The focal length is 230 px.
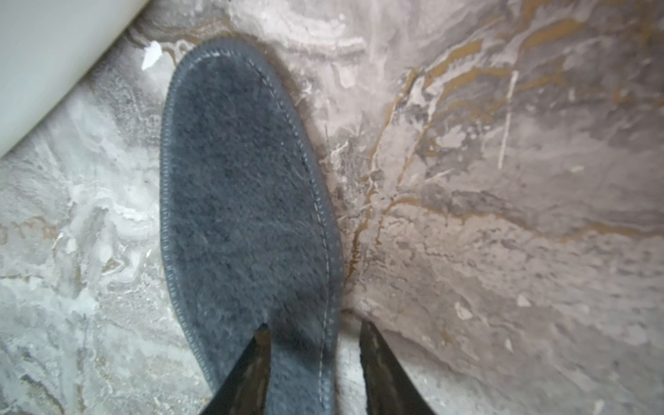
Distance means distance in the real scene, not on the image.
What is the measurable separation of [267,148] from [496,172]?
0.079 m

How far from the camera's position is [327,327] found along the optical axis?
92 mm

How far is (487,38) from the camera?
7.0 centimetres

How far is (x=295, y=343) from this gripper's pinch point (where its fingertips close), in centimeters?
1.1

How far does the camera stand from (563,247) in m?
0.076

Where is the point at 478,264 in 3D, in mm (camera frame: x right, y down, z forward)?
(57, 20, 83)

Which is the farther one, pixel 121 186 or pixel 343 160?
pixel 121 186

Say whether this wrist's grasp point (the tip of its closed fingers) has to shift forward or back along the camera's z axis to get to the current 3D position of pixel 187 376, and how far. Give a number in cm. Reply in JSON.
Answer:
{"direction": "forward", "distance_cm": 3.6}

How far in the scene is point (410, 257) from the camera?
0.088 metres

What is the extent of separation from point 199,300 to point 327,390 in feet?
0.222

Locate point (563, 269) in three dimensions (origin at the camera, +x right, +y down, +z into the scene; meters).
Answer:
(0.082, 0.020, 0.077)

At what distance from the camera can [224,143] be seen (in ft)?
0.299

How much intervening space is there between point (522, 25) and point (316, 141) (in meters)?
0.069

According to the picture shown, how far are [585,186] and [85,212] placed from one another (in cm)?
21.6

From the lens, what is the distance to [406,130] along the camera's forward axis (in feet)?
0.263

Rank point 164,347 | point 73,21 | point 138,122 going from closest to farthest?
point 73,21, point 138,122, point 164,347

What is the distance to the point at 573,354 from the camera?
8.2 centimetres

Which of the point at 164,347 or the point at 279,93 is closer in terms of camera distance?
the point at 279,93

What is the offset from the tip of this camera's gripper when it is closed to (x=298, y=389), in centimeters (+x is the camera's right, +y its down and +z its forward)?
(-0.9, 2.5, 0.7)

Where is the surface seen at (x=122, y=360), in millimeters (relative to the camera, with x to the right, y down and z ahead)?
(-120, 89, 142)

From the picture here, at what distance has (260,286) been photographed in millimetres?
98

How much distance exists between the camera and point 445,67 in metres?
0.074

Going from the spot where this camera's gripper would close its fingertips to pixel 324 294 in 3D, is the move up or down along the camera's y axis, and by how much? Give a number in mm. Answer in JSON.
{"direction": "up", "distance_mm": 18}

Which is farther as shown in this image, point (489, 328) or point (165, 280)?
point (165, 280)

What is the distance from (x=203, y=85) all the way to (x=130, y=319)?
130 mm

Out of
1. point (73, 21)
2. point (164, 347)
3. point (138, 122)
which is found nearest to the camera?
point (73, 21)

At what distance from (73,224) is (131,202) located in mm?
46
